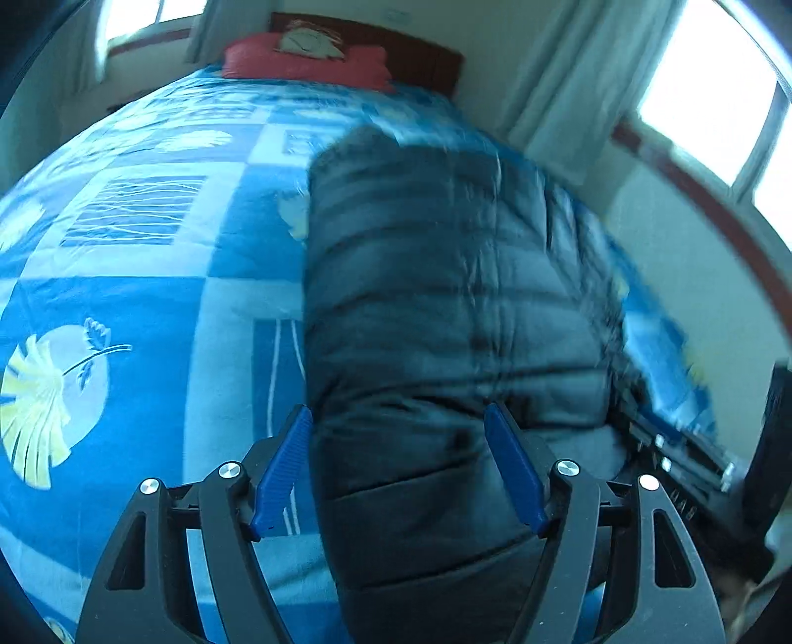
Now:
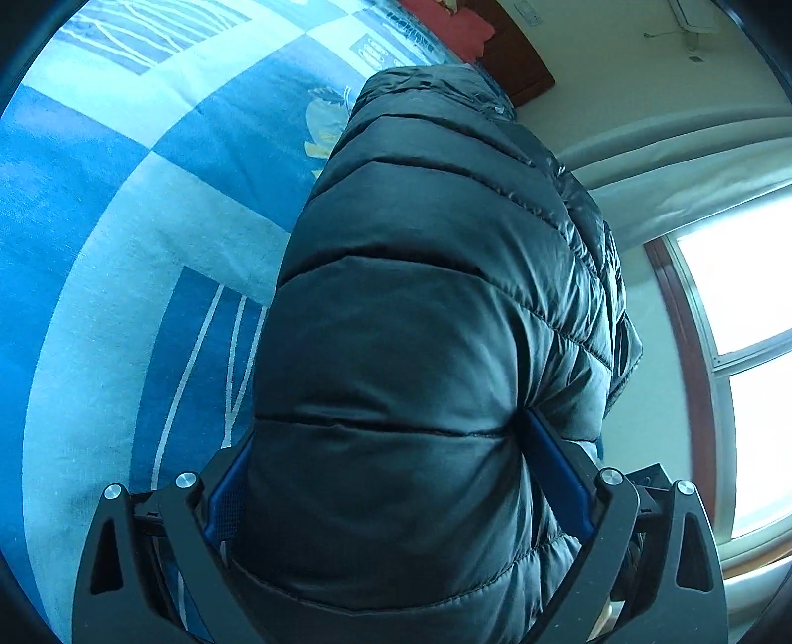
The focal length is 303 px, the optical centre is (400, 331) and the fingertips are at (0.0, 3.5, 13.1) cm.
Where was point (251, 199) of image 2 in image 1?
[272, 275]
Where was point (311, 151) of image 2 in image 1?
[294, 234]
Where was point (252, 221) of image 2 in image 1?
[278, 286]
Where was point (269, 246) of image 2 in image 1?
[293, 292]
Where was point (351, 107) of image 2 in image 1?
[306, 194]
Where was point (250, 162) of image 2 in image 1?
[262, 258]
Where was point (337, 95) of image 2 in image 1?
[292, 191]
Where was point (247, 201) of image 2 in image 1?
[270, 276]
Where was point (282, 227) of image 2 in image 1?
[296, 280]
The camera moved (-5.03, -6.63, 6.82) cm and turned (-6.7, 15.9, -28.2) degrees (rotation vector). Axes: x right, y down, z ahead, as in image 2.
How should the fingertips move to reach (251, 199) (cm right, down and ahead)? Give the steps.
Match in image 1: (272, 275)
Lens distortion: noticeable, but triangulation still works here
Corrected for the turn = (272, 275) rotated by (6.7, -15.9, 28.2) degrees = (216, 137)
Disparity in y = 137 − 199 = -62 px
Pixels from centre = 137 − 331 = -194 px
Depth = (focal length × move down − pixels from centre × move ahead) / disparity = (303 × (-6.63) − (-194) × 6.82) / (-62) = (-2008.89 − (-1323.08)) / (-62) = -685.81 / (-62) = 11.1 cm
Right of the camera ≈ -6.5 cm
Down from the camera ≈ -5.7 cm
Offset = (right, down, depth) − fingertips = (-6.5, -5.7, 11.1) − (0.0, 3.5, 13.1) = (-6.5, -9.2, -2.0) cm
Would the fingertips close on that exact spot? no
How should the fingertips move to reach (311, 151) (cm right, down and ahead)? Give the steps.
Match in image 1: (294, 234)
Lens distortion: too large to triangulate
Estimated depth ≈ 14.6 cm
Right of the camera ≈ -5.1 cm
Down from the camera ≈ -10.3 cm
Offset = (right, down, depth) − fingertips = (-5.1, -10.3, 14.6) − (0.0, 3.5, 13.1) = (-5.1, -13.8, 1.5) cm
Would the fingertips close on that exact spot? no
